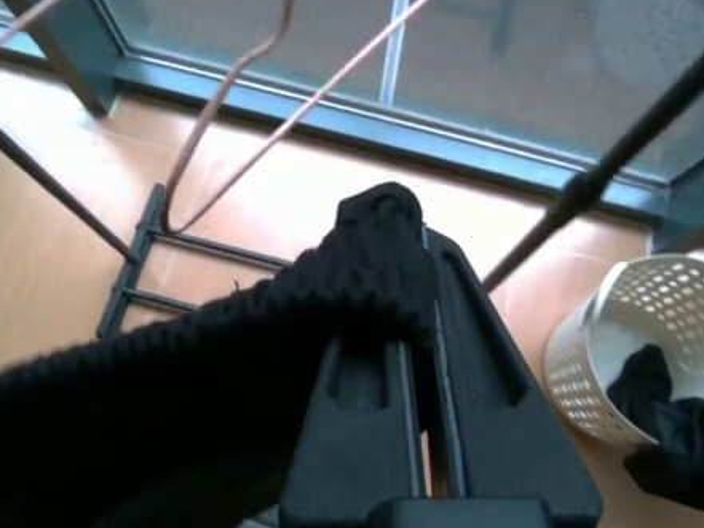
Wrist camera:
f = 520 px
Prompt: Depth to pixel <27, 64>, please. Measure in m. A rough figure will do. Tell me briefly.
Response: 1.4 meters from the camera.

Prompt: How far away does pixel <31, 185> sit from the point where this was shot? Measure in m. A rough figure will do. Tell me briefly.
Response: Approximately 1.3 meters.

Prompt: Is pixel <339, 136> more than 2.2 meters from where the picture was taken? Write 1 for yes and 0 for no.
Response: 0

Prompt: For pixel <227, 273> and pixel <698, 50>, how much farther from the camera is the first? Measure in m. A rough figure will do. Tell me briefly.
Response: My estimate is 0.4 meters.

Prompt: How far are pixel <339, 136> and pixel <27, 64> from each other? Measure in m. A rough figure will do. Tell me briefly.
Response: Somewhere around 0.9 meters.

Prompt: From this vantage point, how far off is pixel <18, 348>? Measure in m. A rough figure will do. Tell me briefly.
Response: About 1.2 meters.

